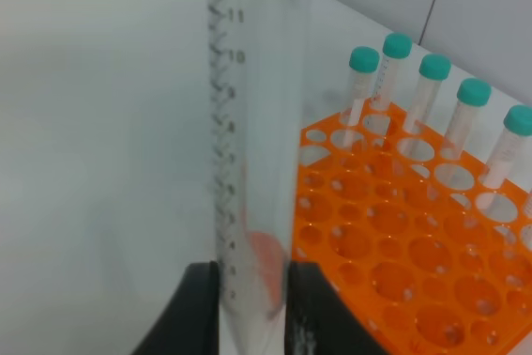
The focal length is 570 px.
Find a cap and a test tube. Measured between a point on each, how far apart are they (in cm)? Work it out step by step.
Cap: at (364, 56), depth ≈ 43.4 cm
Test tube: at (434, 69), depth ≈ 46.2 cm
Gap in the image plane ≈ 6.3 cm
Depth gap = 46.2 - 43.4 = 2.8 cm
Distance = √(gap in the image plane² + depth gap²) = √(6.3² + 2.8²) = 6.9 cm
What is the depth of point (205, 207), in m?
0.460
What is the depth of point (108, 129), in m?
0.517
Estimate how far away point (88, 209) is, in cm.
44.7
